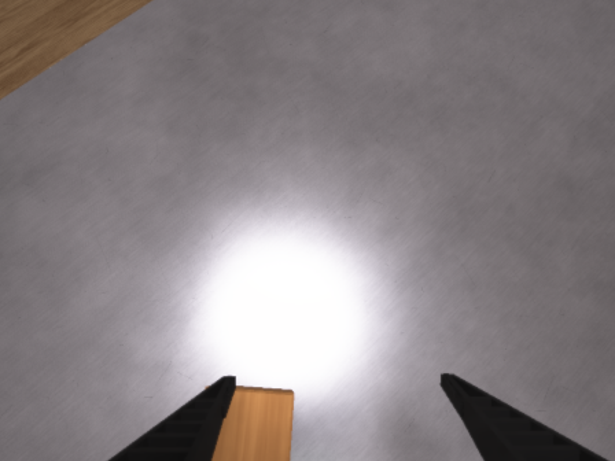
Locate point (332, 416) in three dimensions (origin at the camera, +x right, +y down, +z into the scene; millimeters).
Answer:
(15, 109, 264)

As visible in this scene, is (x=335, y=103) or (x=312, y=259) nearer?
(x=312, y=259)

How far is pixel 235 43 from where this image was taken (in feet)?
1.104

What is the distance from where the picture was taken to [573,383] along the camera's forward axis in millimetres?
279

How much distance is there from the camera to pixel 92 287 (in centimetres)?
27.7

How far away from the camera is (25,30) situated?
1278 millimetres

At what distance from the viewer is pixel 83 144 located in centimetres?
30.5

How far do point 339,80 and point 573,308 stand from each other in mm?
220

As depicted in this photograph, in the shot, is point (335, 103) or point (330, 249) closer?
point (330, 249)

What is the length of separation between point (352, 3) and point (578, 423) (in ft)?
1.077

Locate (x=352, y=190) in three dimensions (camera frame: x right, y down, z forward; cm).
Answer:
(3.0, -2.7, 30.7)

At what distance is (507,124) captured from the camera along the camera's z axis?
33.0 cm

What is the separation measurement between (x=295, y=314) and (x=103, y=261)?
12.6cm

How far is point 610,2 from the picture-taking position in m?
0.369

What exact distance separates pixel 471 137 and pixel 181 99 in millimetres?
208

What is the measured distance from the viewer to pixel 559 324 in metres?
0.289

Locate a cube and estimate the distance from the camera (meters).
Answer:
[256, 435], 0.218 meters
